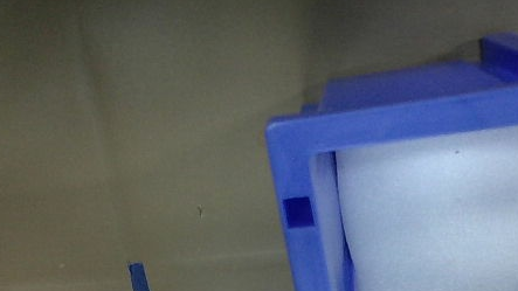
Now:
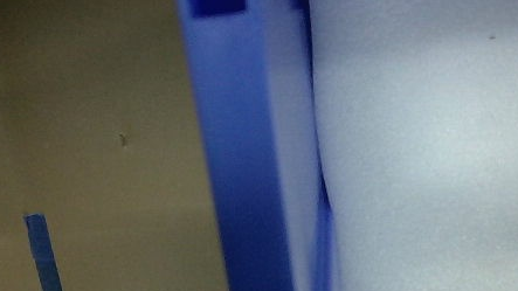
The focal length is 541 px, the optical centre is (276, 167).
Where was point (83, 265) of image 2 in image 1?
out of view
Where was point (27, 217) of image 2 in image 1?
[130, 266]
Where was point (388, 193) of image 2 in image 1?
[390, 250]
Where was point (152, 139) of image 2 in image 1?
[221, 213]
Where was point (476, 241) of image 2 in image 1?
[453, 281]
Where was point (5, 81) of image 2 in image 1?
[115, 175]
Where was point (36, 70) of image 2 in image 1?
[138, 168]
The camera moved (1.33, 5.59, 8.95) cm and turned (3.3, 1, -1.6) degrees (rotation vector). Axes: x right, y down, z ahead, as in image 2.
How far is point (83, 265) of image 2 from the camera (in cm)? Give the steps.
Match in image 1: out of view, so can't triangulate
Estimated depth ≈ 24.6 cm
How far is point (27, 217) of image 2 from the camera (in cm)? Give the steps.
Match in image 1: (130, 266)
Lens distortion: small
Corrected for the turn = (130, 266) rotated by (-3.3, -1, 1.6) degrees = (115, 295)
Shift in x = 115 − 27 = 88 px
Pixels from centre = 115 − 276 = -161 px
Depth = (focal length × move right − pixels from centre × move ahead) ÷ shift = (541 × 1.33 − (-161) × 8.95) ÷ 88 = (719.53 − (-1440.95)) ÷ 88 = 2160.48 ÷ 88 = 24.6 cm
